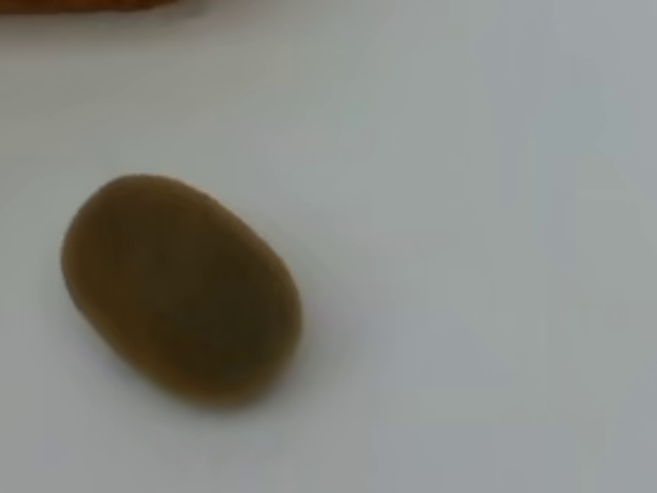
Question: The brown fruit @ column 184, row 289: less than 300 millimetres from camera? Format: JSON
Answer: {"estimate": false}

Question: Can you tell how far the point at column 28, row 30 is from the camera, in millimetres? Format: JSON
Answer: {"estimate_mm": 556}

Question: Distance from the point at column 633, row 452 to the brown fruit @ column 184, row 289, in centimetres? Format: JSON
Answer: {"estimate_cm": 13.6}

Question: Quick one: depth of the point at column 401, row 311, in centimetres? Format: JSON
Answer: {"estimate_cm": 46.4}

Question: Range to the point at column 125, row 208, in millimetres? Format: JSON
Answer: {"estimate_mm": 447}

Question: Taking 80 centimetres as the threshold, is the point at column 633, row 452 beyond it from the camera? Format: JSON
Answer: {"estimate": false}

